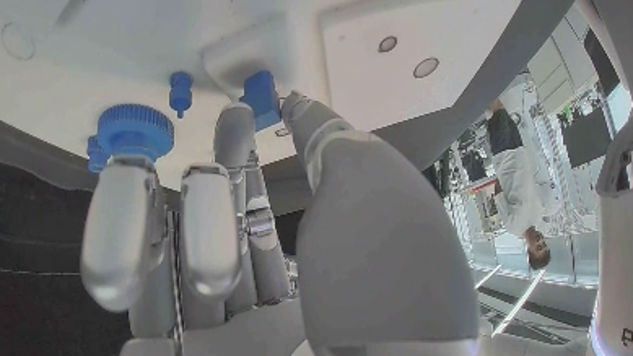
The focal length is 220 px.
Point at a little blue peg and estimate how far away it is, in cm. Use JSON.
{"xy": [179, 86], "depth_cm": 11.6}
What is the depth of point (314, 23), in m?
0.108
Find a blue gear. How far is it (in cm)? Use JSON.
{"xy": [127, 129], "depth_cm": 12.7}
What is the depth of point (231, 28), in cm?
10.1
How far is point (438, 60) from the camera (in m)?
0.137
